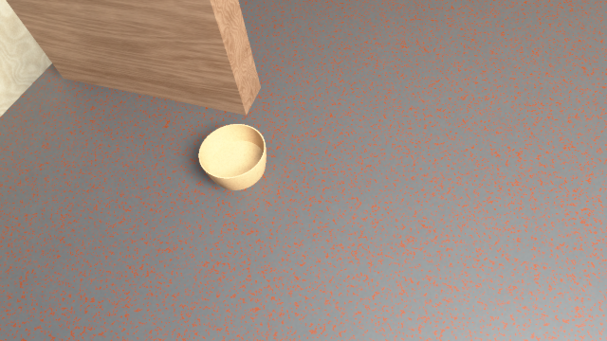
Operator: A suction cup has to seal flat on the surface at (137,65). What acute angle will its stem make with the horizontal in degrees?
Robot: 0
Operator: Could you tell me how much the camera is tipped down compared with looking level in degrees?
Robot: 55
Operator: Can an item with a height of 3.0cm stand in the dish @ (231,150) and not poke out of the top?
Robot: No
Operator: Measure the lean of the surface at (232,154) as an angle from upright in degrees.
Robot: 90
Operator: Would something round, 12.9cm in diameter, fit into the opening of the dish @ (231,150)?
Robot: No
